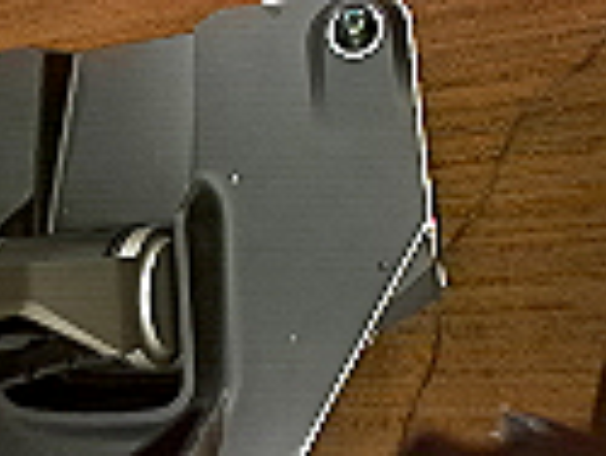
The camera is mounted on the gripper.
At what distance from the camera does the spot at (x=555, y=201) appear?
About 62.1 cm.
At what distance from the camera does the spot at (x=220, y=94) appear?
About 45.8 cm.
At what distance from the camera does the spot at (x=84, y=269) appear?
About 30.8 cm.
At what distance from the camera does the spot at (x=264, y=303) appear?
About 40.4 cm.
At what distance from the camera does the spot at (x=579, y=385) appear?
About 61.9 cm.
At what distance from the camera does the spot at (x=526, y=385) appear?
About 63.1 cm.
